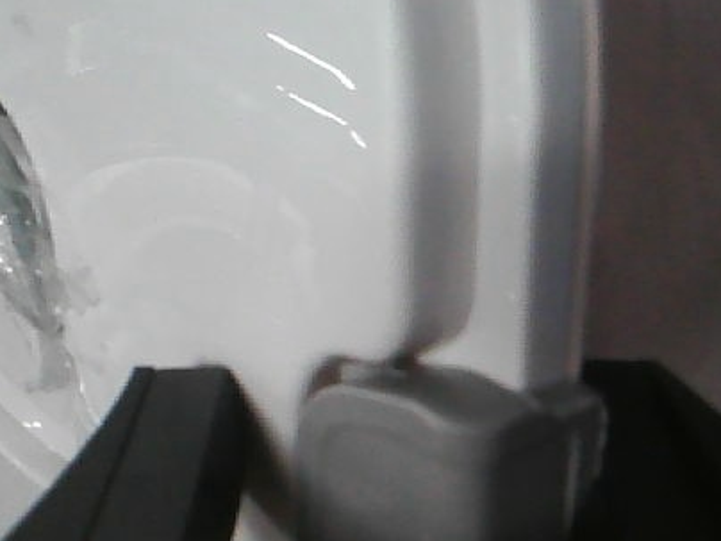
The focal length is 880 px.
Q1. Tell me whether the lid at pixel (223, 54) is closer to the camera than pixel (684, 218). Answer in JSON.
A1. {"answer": true}

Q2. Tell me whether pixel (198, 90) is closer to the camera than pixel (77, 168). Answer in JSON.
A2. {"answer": true}

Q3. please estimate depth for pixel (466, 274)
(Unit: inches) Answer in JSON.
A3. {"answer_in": 3.5}

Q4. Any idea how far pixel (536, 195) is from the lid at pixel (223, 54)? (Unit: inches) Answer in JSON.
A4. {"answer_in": 1.5}

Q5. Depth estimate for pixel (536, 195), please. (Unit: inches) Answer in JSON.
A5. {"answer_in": 3.3}

